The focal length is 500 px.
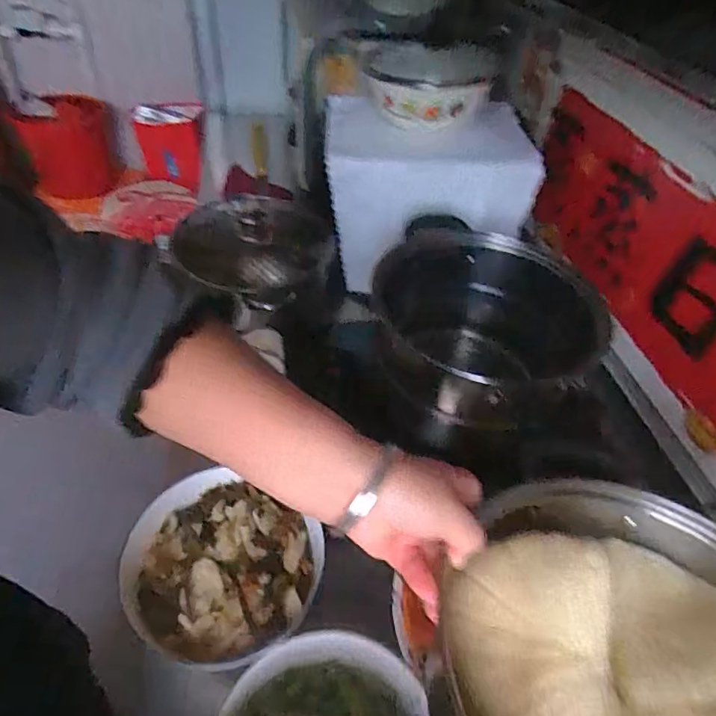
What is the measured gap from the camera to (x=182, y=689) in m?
0.70

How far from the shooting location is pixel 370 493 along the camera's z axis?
0.29m

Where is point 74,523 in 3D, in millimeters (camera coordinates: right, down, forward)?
(-396, 231, 697)

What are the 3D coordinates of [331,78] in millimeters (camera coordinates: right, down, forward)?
(-47, -498, 891)

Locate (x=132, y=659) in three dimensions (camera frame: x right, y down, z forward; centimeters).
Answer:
(-32.0, 42.9, 71.1)

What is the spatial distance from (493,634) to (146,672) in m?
0.62

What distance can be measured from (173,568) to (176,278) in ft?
0.93

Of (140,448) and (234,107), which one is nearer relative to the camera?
(140,448)

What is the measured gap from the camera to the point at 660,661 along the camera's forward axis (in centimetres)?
31.4

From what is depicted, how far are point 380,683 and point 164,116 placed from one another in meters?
2.12

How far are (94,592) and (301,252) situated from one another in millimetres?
570

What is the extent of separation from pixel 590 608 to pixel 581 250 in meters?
0.62

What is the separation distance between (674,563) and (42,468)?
734mm

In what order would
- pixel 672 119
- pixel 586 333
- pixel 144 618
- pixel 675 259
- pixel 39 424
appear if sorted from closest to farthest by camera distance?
pixel 144 618 → pixel 586 333 → pixel 675 259 → pixel 39 424 → pixel 672 119

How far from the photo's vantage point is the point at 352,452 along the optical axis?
11.57 inches

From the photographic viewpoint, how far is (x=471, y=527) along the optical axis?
1.008ft

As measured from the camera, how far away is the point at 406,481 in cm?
29.3

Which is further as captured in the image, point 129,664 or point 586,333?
point 129,664

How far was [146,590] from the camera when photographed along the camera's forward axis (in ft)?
1.46

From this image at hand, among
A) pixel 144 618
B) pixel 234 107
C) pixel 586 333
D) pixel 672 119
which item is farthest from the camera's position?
pixel 234 107

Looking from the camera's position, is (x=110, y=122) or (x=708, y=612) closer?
(x=708, y=612)

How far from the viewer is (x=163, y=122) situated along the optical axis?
199.7 centimetres

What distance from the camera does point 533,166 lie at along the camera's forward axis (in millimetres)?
713
